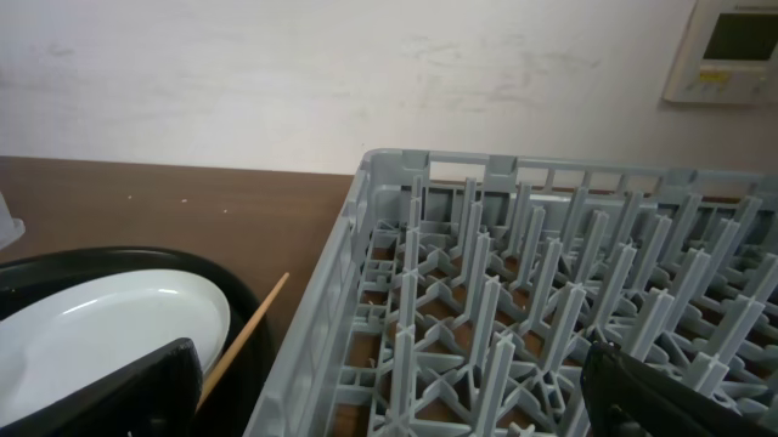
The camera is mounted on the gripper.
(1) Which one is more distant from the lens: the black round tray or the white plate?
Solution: The white plate.
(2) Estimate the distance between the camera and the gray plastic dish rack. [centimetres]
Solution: Approx. 35.6 cm.
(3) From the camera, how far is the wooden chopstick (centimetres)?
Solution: Approx. 26.5 cm.
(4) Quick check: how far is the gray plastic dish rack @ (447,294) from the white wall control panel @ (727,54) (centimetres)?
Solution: Approx. 49.5 cm.
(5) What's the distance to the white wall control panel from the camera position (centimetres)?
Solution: Approx. 50.1 cm.
